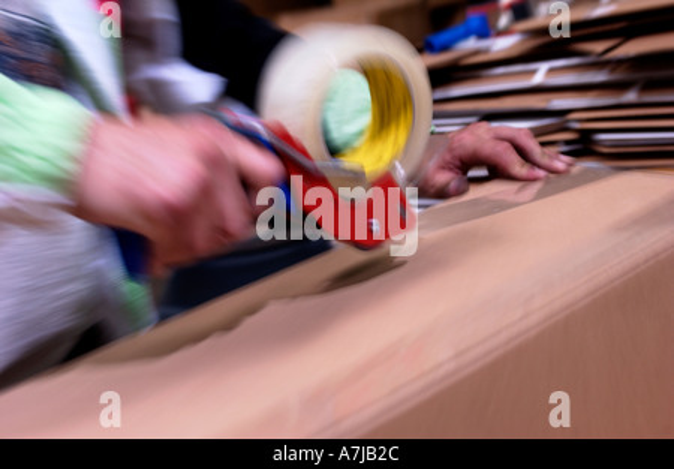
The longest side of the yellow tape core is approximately 87 mm.
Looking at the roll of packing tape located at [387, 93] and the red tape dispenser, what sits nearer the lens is the red tape dispenser.
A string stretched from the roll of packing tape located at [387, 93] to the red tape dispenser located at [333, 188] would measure 142 mm.
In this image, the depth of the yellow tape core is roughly 817 mm.
